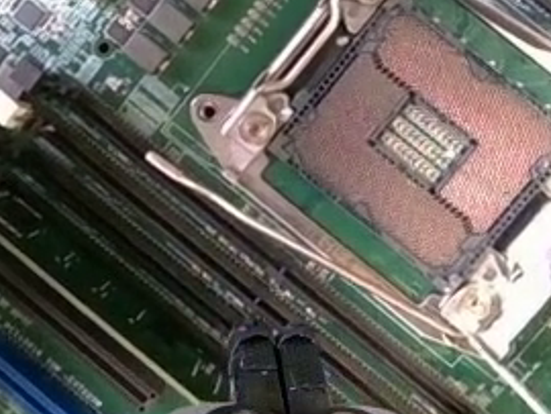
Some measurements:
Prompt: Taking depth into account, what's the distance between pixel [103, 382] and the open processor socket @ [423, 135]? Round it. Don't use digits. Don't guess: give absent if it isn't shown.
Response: Four inches.

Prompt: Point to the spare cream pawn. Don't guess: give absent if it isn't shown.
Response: absent

